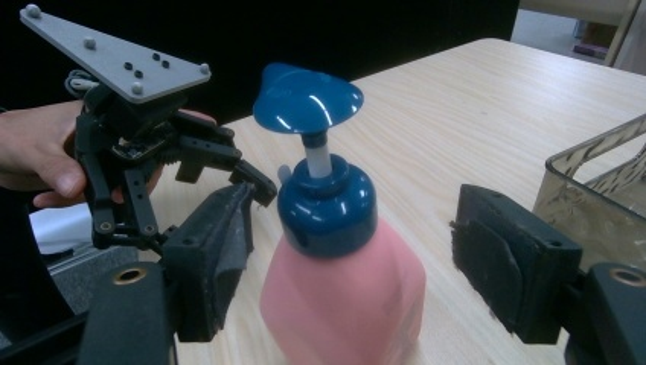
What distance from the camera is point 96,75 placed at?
0.17 m

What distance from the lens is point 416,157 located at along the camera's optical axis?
0.34 meters

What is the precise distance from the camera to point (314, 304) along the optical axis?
13.0cm

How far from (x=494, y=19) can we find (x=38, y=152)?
1.49m

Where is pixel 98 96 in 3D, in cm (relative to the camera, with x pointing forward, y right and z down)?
(19.8, -13.5, -5.3)

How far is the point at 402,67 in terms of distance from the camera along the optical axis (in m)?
0.52

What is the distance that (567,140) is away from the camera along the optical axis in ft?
1.08

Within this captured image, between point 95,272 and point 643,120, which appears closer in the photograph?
point 643,120

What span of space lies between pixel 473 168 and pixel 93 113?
1.014 ft

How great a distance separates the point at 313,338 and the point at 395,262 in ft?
0.15

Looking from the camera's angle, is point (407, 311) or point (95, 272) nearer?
point (407, 311)

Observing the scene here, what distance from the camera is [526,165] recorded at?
31.0cm

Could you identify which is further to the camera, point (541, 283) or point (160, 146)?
point (160, 146)

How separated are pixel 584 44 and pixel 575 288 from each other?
2.60 meters

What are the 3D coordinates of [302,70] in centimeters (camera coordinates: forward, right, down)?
(10.6, -0.6, -3.6)

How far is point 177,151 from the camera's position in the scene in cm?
24.4

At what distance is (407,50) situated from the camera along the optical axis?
1234mm

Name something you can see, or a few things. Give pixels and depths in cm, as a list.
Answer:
- upright pink pump bottle (343,297): 12.4 cm
